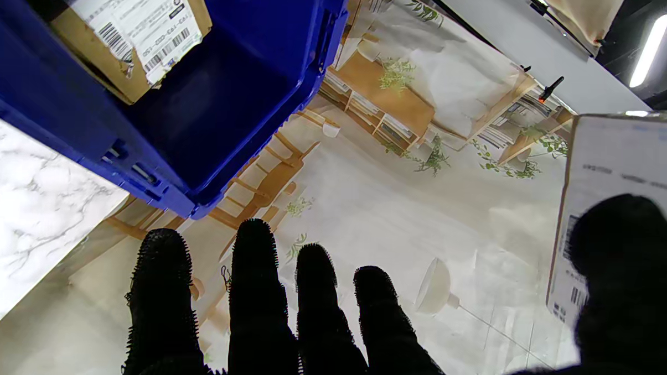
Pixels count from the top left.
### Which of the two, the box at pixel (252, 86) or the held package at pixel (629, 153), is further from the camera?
box

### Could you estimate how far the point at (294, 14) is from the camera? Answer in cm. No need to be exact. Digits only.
26

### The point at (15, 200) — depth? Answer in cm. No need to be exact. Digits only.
28

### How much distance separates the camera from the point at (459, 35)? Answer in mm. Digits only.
1120

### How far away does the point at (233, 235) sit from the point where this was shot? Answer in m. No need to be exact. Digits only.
0.70

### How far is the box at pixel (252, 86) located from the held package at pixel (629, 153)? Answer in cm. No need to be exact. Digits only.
30

